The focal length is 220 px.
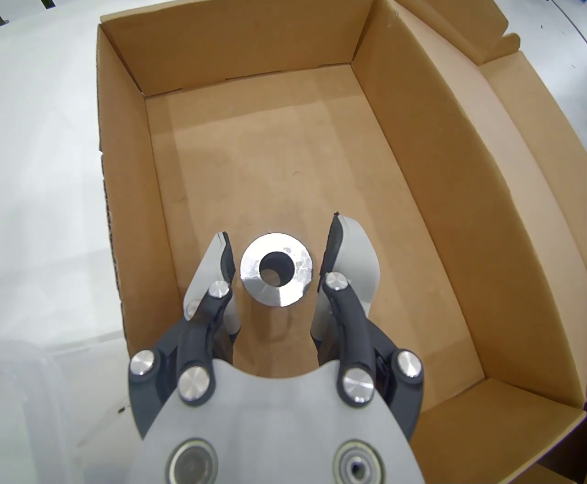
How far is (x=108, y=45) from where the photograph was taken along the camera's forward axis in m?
0.136

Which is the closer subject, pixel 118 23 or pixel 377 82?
pixel 118 23

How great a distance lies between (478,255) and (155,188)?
232 millimetres

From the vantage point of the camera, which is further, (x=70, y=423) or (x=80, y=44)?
(x=80, y=44)

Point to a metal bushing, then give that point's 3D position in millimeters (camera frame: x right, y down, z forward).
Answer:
(276,296), at (-5, 31, 108)

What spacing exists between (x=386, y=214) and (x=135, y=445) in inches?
9.45

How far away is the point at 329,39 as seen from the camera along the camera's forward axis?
0.604ft

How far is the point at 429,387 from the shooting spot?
0.485 ft

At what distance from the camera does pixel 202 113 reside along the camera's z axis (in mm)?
186

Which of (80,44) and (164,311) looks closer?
(164,311)

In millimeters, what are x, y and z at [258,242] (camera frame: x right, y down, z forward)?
(-14, 5, 114)

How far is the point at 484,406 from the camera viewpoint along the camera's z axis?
12.7 cm

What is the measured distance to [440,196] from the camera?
0.158 m

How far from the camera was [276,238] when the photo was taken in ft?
0.379

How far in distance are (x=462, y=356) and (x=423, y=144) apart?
163 mm

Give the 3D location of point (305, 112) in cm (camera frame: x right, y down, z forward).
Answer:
(1.7, -10.8, 19.4)

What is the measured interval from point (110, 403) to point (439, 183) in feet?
0.897

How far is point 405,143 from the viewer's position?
175 millimetres
